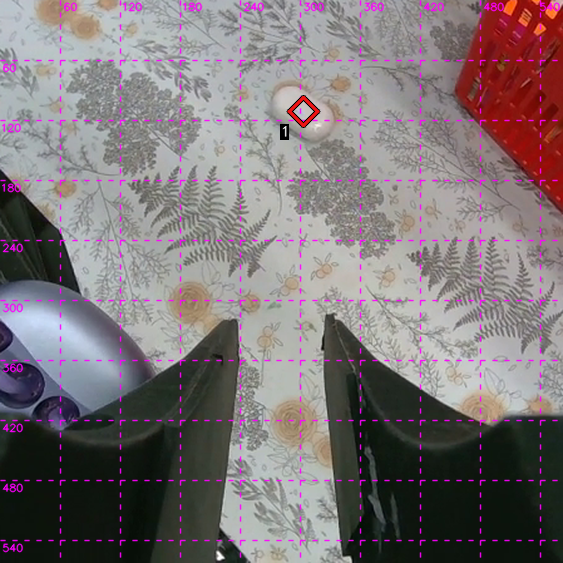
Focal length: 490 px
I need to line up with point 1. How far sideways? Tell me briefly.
The TCP must translate sideways to align with point 1, by 19 mm right.
